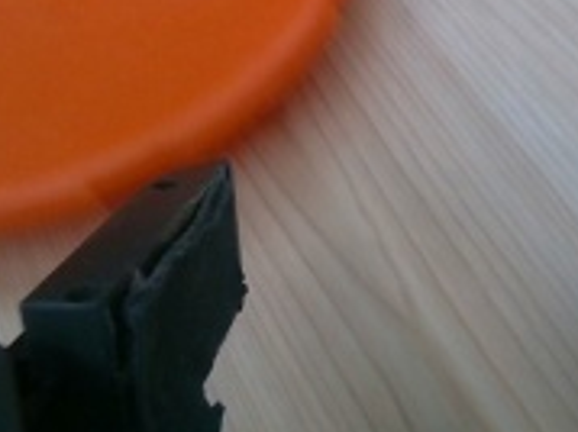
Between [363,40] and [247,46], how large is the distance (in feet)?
0.085

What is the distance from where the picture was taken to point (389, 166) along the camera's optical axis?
0.473ft

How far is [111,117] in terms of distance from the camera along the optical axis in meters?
0.160

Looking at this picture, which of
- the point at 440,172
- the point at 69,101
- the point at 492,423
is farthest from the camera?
the point at 69,101

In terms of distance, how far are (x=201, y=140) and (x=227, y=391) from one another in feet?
0.156

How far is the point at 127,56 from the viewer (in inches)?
6.51

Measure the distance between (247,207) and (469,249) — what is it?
4.7 centimetres

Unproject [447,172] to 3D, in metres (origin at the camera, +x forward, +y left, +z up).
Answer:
(0.140, -0.032, 0.009)

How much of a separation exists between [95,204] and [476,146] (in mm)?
76

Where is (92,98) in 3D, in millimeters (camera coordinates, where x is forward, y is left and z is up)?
(163, 42, 26)

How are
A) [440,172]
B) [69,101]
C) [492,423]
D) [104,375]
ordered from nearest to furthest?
[104,375] < [492,423] < [440,172] < [69,101]

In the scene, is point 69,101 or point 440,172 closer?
point 440,172

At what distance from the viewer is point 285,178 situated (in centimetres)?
15.0

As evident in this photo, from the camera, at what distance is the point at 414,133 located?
0.477 ft

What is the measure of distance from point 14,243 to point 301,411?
72 millimetres

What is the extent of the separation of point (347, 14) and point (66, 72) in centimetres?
6.4

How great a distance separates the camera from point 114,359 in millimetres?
68

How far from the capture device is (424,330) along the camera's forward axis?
0.129 metres

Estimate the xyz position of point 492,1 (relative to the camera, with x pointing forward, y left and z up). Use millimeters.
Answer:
(154, -47, 50)

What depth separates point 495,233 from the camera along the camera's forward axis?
132mm

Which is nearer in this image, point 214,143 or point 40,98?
point 214,143

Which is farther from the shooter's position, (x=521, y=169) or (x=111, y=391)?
(x=521, y=169)

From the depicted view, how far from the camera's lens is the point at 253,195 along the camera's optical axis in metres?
0.150
